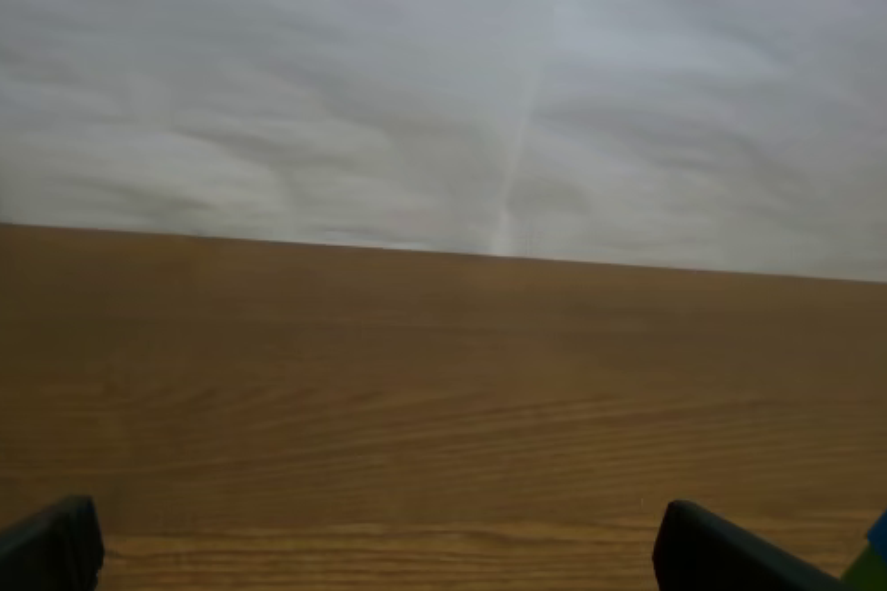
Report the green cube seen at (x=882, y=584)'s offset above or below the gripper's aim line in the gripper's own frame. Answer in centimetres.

down by 10.7 cm

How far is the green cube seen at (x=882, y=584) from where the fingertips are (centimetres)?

23.1 cm

